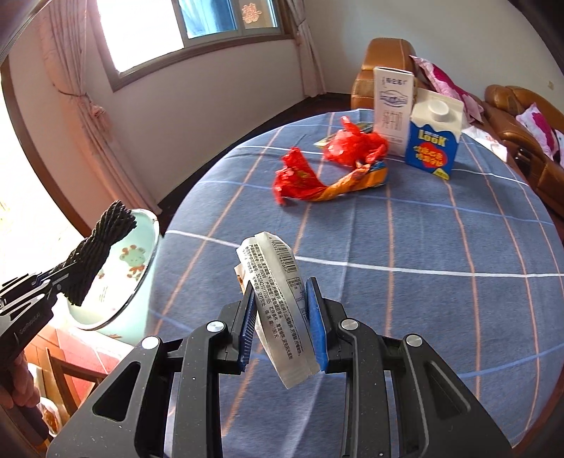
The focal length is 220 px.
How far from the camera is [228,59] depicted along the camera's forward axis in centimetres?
120.2

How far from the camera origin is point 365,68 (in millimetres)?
895

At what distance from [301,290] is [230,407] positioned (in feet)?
0.327

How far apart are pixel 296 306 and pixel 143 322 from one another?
23.9 cm

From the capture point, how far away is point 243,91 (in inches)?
57.41

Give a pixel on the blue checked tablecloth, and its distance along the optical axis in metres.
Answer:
[423, 282], 0.155 metres

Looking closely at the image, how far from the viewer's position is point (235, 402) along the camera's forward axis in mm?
113

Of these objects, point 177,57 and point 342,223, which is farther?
point 177,57

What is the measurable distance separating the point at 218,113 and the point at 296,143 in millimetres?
1331

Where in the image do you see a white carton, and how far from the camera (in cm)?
[393, 105], 23.2 cm

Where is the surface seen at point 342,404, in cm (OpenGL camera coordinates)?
(4.2, -11.3, -10.4)

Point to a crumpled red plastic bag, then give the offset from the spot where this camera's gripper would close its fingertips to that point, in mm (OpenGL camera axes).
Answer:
[352, 144], offset (90, 144, -116)

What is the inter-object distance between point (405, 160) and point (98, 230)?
401mm

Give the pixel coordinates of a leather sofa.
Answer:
[504,122]

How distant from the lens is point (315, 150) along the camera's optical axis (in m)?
0.314

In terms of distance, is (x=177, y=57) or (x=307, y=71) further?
(x=307, y=71)

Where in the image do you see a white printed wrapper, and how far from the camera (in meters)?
(278, 292), 0.110 meters

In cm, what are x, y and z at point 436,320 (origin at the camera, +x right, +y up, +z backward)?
(12.6, -7.2, -13.0)

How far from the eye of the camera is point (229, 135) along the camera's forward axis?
1532mm

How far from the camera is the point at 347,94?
83.34 inches

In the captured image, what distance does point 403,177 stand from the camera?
248 mm

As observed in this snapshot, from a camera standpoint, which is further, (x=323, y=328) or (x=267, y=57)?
(x=267, y=57)
